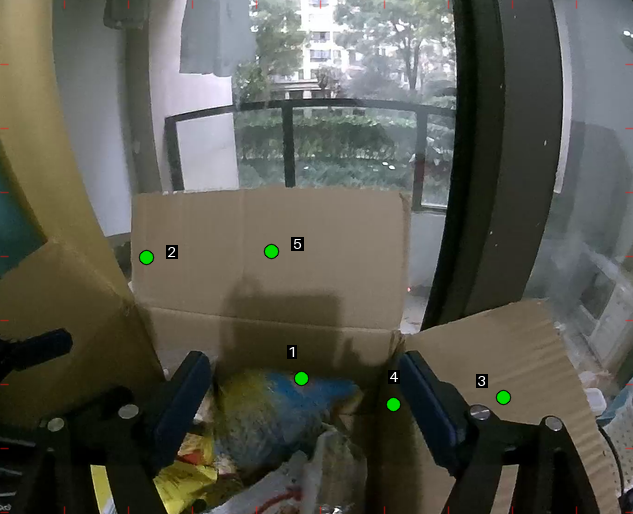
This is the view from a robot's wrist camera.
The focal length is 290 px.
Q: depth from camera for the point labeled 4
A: 0.194m
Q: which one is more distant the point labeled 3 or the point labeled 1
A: The point labeled 1
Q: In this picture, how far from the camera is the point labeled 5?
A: 0.232m
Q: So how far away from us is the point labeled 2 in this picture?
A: 0.247m
